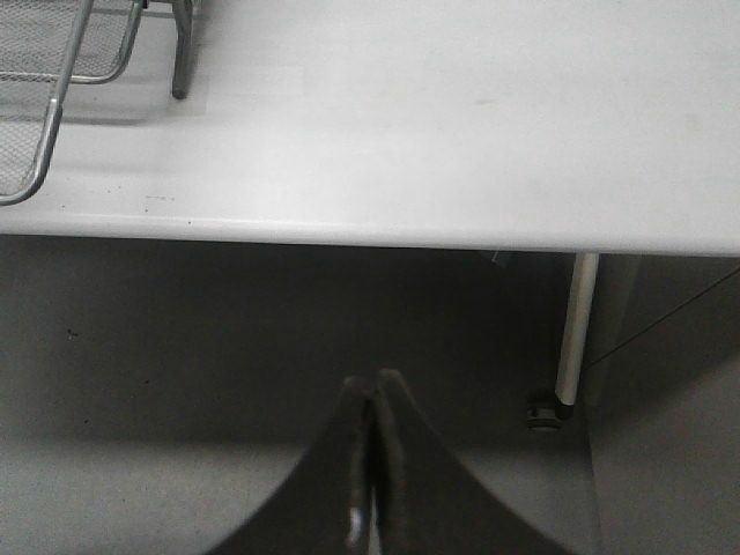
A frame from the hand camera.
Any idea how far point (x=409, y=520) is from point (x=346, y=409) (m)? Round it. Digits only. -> 0.03
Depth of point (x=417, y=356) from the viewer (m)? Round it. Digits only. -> 1.10
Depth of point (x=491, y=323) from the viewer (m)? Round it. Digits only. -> 1.14
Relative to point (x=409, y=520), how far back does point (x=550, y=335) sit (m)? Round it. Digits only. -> 1.07
